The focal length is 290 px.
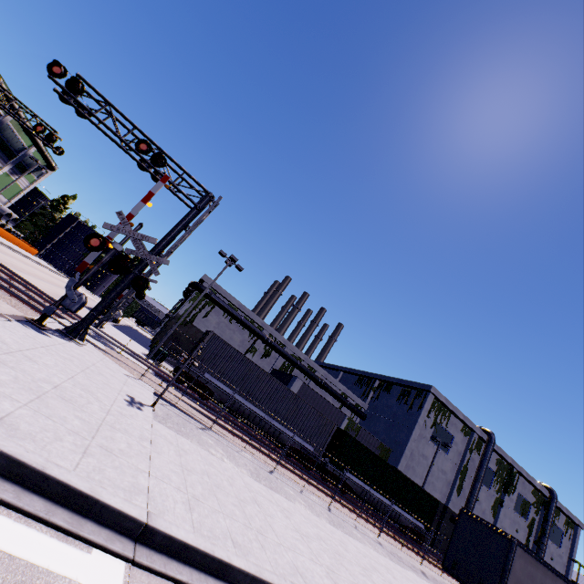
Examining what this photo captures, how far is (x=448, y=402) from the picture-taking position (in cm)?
3784

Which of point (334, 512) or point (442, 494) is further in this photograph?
point (442, 494)

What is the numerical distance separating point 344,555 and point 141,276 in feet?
41.1

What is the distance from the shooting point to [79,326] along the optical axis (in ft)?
39.0

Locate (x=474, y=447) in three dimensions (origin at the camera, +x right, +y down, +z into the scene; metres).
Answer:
(24.70, 21.11, 39.62)

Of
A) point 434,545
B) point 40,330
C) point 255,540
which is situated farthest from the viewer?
point 434,545

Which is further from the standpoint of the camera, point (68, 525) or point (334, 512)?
point (334, 512)

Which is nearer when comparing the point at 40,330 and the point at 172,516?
the point at 172,516

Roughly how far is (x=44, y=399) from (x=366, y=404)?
147 ft

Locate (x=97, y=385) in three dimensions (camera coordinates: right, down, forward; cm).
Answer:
(-568, 273, 852)

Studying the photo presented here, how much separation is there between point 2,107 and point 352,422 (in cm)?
4145

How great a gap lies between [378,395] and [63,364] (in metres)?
43.5

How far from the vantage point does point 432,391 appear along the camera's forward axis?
1452 inches

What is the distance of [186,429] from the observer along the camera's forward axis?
11719mm

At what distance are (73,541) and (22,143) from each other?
203 feet

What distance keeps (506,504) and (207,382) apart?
4828cm

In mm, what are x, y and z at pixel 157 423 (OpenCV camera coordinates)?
(-4094, 4011, 8883)

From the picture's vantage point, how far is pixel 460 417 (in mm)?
38469

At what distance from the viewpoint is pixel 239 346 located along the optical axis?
126 feet

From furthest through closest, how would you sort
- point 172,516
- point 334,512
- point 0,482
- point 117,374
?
point 334,512 > point 117,374 > point 172,516 > point 0,482

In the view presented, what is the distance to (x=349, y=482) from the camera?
74.7 ft

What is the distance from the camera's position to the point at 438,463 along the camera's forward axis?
123 ft

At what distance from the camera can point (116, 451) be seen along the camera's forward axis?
5629 millimetres
